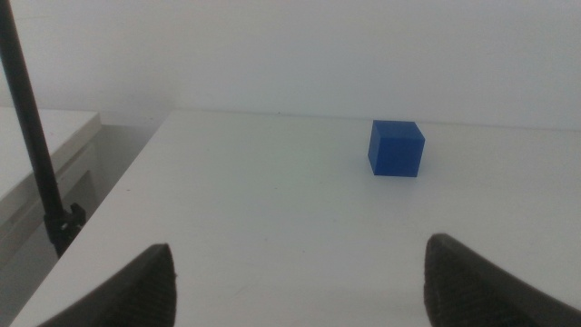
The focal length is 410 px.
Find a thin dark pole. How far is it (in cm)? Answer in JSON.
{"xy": [35, 146], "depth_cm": 43.6}
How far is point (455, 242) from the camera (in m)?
0.11
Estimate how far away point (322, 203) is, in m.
0.44
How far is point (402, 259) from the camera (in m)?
0.37
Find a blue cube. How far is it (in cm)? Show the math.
Pixel: (397, 147)
Endpoints: (394, 175), (397, 121)
Apparent size = sqrt((397 - 394)^2 + (175 - 121)^2) = 54 px
True size: about 6.7 cm
Depth = focal length * true size / apparent size = 410 * 6.7 / 54 = 50.9 cm
